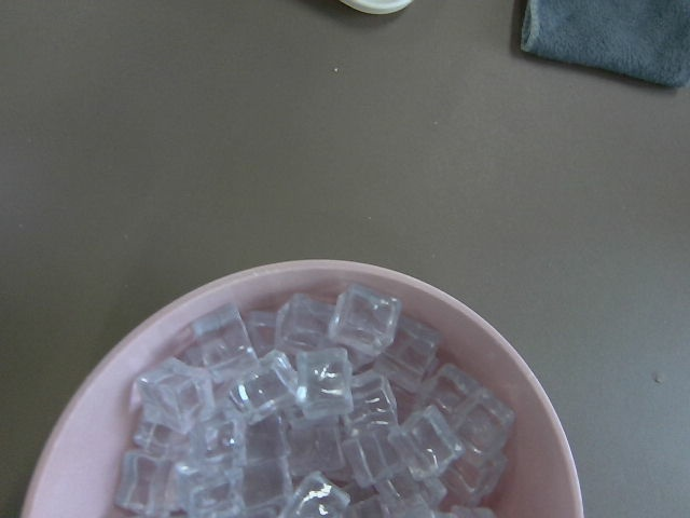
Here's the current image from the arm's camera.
Q1. Taking depth into account, what's the distance between the point at (602, 344) and the point at (618, 18)? No need to be exact.
A1. About 9 inches

Q2. depth from camera for the point at (616, 199)
No need to be exact.
A2. About 13 inches

Q3. what depth is the point at (32, 240) at
No need to be exact.
A3. About 11 inches

Q4. Camera-wise, the point at (618, 18) or the point at (308, 354), which is closer?
A4. The point at (308, 354)

Q5. how far away is the point at (93, 63) from the camera in this shot
No need to be exact.
A5. About 11 inches

Q6. Work out which of the point at (602, 344) and the point at (28, 437) is closer to the camera.
A6. The point at (28, 437)

Q7. Checking: how far is the point at (28, 437) from the point at (616, 199)? No need to be exact.
A7. About 15 inches

Q8. Let me check the distance from the point at (308, 354) to the point at (93, 63). No need to be exact.
A8. About 9 inches

